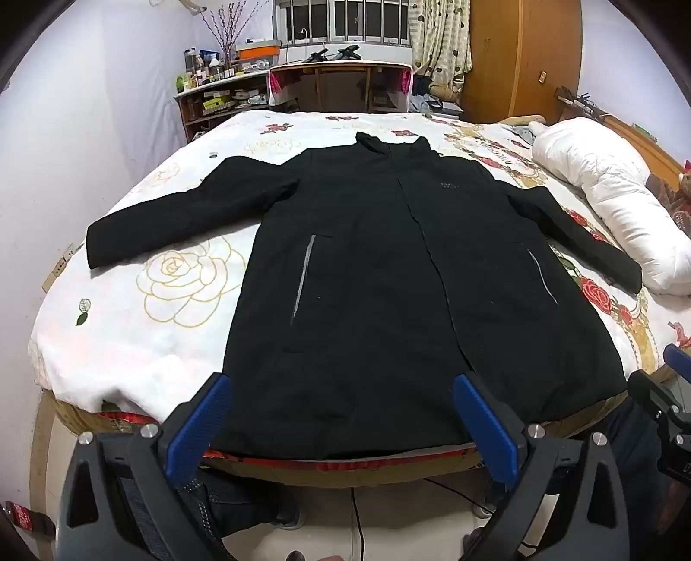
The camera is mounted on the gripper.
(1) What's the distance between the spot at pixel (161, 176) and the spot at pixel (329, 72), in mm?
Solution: 1678 millimeters
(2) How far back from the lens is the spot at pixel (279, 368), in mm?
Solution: 230 millimeters
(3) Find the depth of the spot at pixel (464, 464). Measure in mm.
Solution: 217 millimeters
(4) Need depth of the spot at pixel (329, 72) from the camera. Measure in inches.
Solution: 56.9 inches
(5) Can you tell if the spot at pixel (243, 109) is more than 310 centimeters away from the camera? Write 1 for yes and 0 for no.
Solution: 0
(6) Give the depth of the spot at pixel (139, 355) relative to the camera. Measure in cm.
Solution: 24.9 centimeters
